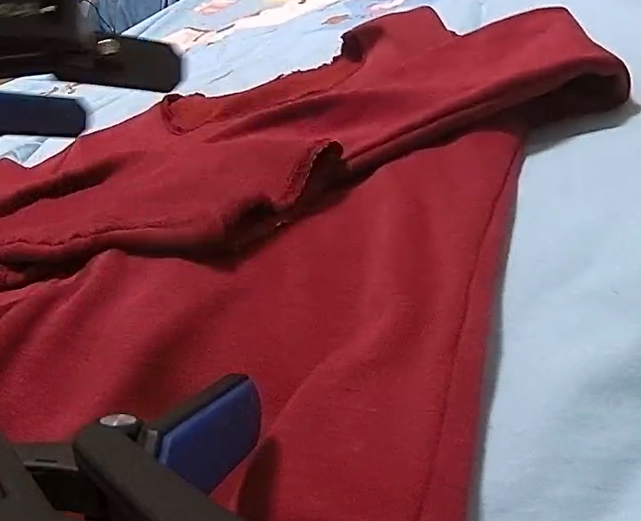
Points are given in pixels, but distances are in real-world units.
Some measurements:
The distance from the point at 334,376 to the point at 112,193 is 25 cm.
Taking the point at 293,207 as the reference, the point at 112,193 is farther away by 9 cm.
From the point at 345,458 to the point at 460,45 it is 31 cm.
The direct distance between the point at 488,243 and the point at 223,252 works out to 11 cm.
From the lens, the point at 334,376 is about 17 cm away.
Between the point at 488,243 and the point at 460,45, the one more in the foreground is the point at 488,243.
